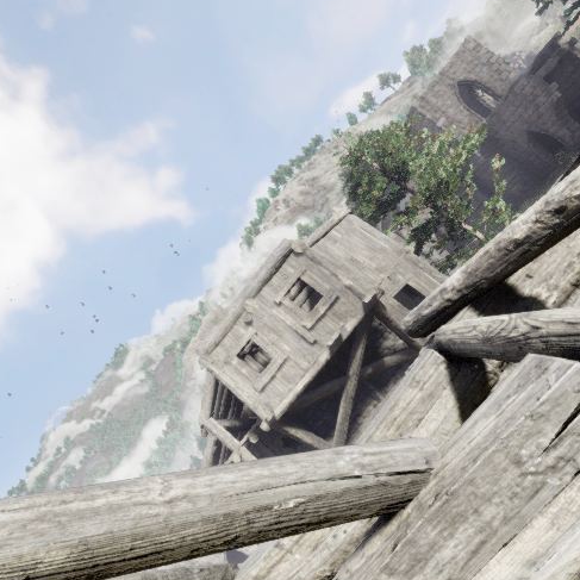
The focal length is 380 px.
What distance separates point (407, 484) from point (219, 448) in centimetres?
1640

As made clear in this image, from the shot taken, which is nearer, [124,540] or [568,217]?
[124,540]

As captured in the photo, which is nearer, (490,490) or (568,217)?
(490,490)

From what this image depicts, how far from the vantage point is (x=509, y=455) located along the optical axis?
2.06 m

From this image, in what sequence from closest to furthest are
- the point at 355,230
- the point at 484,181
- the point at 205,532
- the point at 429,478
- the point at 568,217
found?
the point at 205,532 < the point at 429,478 < the point at 568,217 < the point at 355,230 < the point at 484,181

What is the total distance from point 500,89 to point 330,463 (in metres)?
30.9

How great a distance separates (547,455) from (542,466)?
7 cm

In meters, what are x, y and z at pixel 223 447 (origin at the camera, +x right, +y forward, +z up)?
(-3.13, 17.35, -7.44)

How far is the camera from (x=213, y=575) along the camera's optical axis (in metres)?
4.39

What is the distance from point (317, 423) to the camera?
12806mm

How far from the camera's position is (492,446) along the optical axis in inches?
82.1

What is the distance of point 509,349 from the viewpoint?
3059 mm

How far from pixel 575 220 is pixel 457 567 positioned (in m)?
3.18

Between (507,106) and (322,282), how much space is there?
62.2ft

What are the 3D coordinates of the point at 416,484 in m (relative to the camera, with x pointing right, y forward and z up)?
(0.81, 2.31, -1.24)

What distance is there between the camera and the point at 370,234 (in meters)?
13.6

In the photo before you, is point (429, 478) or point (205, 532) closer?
point (205, 532)

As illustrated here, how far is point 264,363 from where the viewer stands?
58.8ft

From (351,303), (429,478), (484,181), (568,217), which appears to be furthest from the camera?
(484,181)

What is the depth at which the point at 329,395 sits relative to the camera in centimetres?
1170

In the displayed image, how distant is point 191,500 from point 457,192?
3033 centimetres

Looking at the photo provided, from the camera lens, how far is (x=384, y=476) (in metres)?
2.26

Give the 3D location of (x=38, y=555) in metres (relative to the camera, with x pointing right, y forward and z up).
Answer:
(-1.15, 1.66, -1.22)
